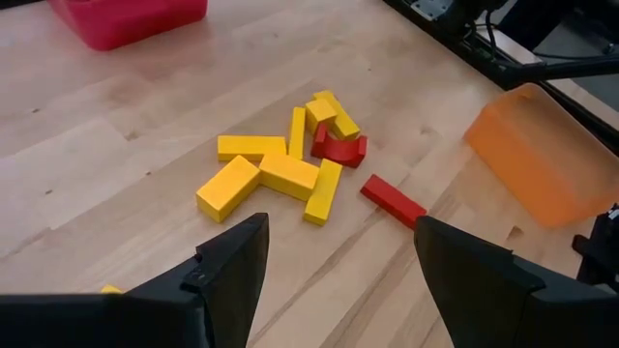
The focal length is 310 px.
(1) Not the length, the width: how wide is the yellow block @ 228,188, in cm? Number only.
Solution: 3.5
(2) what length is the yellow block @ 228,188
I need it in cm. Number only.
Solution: 6.6
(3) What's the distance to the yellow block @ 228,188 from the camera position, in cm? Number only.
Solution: 30.2
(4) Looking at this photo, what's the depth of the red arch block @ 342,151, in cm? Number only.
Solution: 38.0
